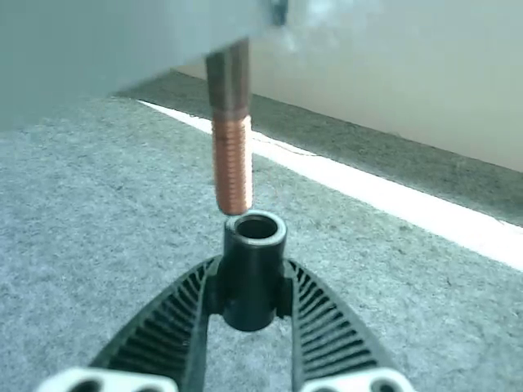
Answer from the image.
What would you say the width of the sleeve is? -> 0.020 meters
